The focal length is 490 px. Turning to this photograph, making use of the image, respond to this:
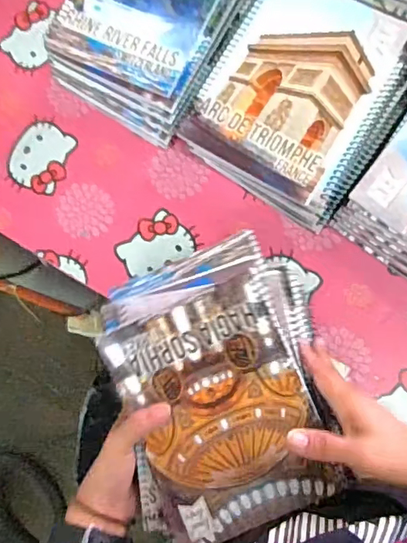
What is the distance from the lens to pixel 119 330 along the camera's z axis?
0.427 metres

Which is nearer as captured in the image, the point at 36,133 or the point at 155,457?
the point at 155,457

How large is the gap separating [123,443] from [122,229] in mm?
249

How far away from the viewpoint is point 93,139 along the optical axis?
0.602m

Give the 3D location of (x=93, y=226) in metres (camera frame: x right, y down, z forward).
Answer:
(-0.119, -0.045, 0.573)

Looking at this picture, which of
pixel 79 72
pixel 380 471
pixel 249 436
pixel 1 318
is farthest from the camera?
pixel 1 318

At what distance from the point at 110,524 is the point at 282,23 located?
49.0 centimetres

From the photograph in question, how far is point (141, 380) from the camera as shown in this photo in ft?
1.381

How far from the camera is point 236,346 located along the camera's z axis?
1.345 ft

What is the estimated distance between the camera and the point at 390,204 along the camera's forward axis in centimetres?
44.4

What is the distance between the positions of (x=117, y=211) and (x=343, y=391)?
32.8 centimetres

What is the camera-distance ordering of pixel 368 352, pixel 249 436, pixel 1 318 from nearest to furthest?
pixel 249 436 < pixel 368 352 < pixel 1 318

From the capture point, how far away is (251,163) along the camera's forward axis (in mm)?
486

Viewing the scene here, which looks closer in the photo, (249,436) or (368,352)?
(249,436)

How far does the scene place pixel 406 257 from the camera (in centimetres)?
46.3

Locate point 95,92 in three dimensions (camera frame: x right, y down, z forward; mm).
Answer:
(-113, -189, 577)

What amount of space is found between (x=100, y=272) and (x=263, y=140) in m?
0.224

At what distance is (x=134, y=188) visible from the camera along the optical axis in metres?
0.571

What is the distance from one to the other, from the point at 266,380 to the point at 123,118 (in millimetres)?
345

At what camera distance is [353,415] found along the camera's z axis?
34.8 centimetres

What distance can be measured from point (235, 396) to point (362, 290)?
0.617 feet

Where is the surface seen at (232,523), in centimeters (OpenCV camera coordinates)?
(2.4, 20.5, 37.4)

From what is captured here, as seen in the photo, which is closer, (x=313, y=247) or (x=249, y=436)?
(x=249, y=436)
